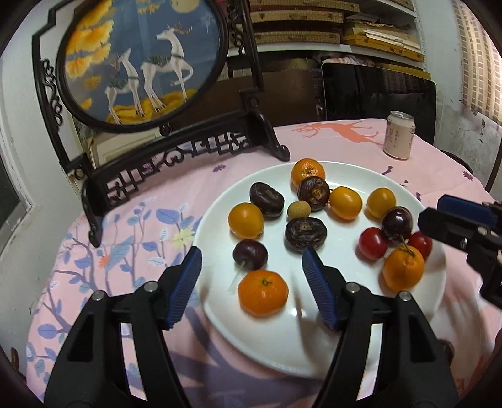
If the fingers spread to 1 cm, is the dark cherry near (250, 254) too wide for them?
Yes.
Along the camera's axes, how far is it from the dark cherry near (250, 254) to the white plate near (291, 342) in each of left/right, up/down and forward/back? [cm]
right by 3.1; down by 5.9; back by 4.9
